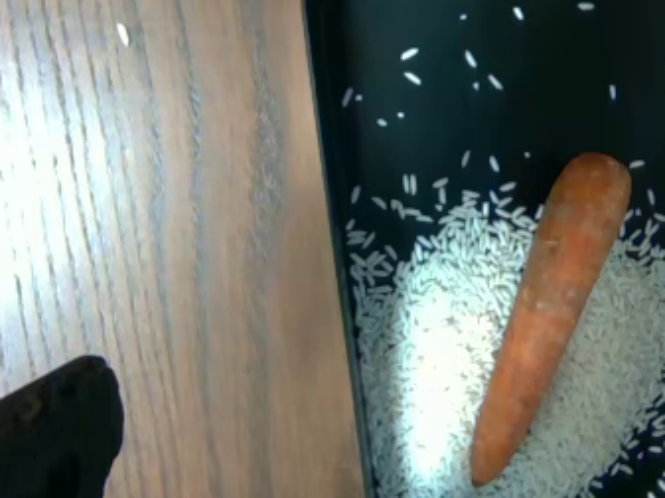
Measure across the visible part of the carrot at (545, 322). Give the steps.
True span ≈ 2.1 cm
Edge pixels: (514, 311), (572, 332)
Span in pixels = √((572 − 514)² + (332 − 311)²) = 62 px
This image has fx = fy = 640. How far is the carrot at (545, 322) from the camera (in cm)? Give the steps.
Depth = focal length × true span / span in pixels = 640 × 2.1 / 62 = 21.7 cm
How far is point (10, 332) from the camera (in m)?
0.209
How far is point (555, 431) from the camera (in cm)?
25.8
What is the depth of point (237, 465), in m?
0.231
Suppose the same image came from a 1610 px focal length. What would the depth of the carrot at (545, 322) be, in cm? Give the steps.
Depth = focal length × true span / span in pixels = 1610 × 2.1 / 62 = 54.5 cm
